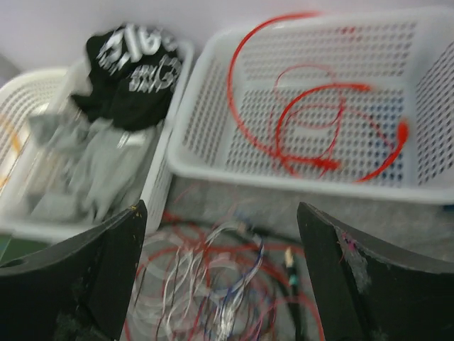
the black garment at column 135, row 62 forward offset from the fingertips along the gripper's pointing direction = 31 centimeters.
TCP advance needed to reach the white basket at column 37, row 170 = 22 centimeters.
required lateral move for the white basket at column 37, row 170 = Left.
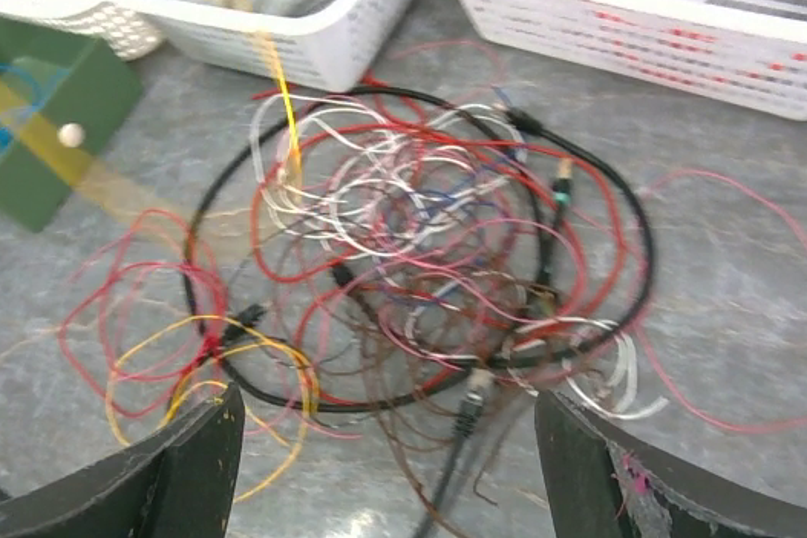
the white basket at column 772, row 63 forward offset from the fingertips along the gripper's pointing direction = 28 centimeters.
required lateral move for the white basket at column 772, row 63 = Right.
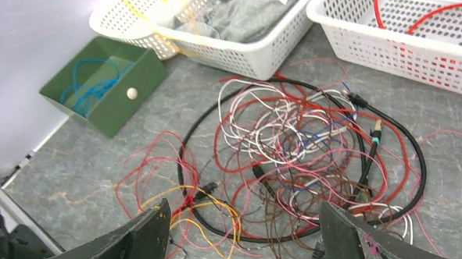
the white basket at column 450, row 54 forward offset from the fingertips along the gripper's pointing direction = 24 centimeters.
required lateral move for the white basket at column 450, row 54 = Right.
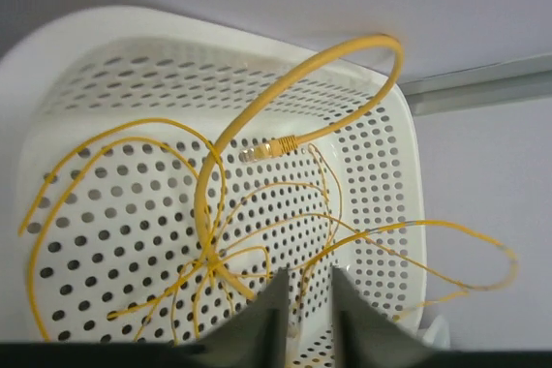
the yellow plug at column 281, row 146 forward offset from the fingertips along the gripper's pointing direction = 15 centimeters.
required lateral move for the yellow plug at column 281, row 146 = Left.
